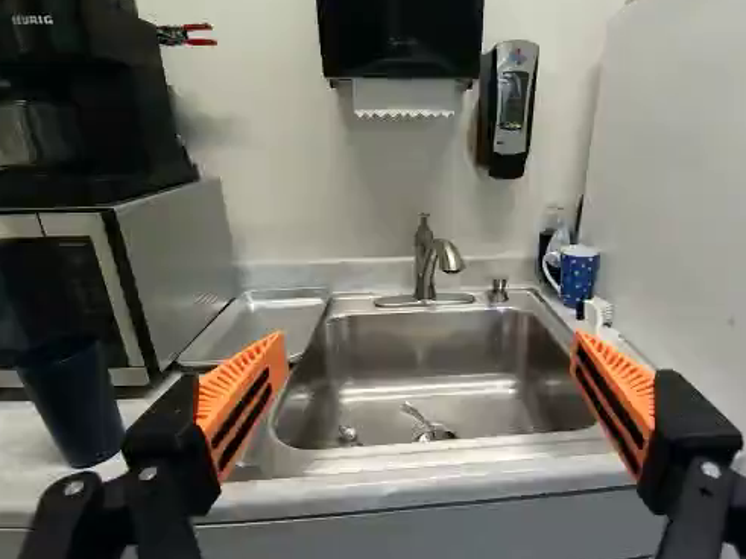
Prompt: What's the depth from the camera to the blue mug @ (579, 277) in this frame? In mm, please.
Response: 863 mm

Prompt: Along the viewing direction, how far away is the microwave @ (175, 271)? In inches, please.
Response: 26.2 in

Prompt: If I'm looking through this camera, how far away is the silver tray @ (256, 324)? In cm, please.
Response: 83.4 cm

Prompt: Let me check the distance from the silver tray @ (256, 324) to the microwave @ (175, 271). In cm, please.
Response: 22.4 cm

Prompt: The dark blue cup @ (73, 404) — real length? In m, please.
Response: 0.171 m

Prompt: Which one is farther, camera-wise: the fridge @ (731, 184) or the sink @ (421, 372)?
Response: The sink

